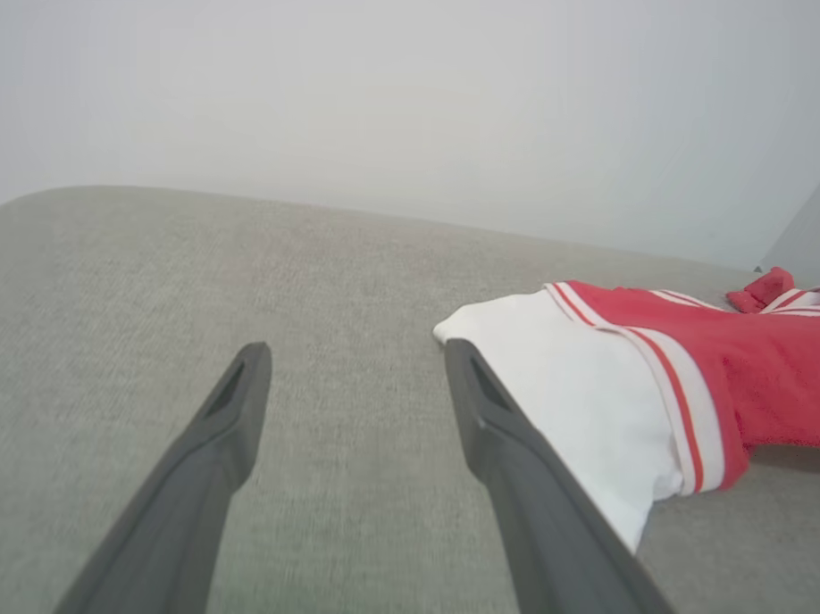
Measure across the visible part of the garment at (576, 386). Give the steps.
Physical size ≈ 13.0 cm
Opposite edges: (496, 299), (675, 494)
Apparent size = √((675 - 496)² + (494 - 299)²) = 265 px
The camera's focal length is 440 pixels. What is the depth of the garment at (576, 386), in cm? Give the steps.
Distance = focal length × physical size / apparent size = 440 × 13.0 / 265 = 21.6 cm
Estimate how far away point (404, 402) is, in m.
0.21
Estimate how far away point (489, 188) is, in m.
0.58
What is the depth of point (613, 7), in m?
0.46
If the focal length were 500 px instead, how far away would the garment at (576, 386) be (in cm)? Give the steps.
Distance = focal length × physical size / apparent size = 500 × 13.0 / 265 = 24.5 cm
